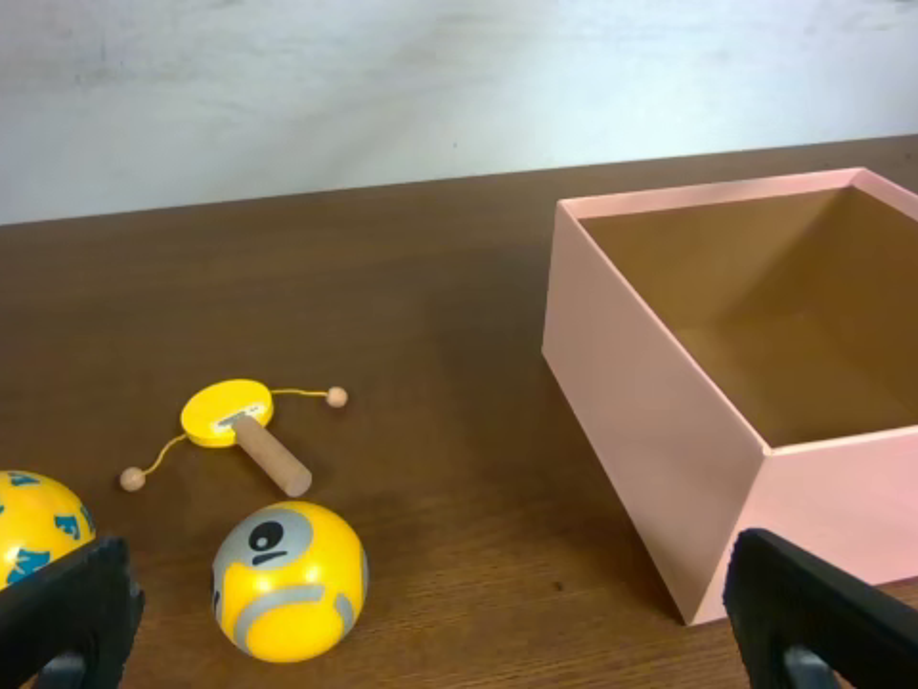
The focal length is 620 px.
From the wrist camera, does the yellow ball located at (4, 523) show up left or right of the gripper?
left
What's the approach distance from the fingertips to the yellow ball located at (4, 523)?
10.1 centimeters
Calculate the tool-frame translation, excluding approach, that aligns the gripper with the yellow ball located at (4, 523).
left by 15.7 centimeters, down by 8.4 centimeters
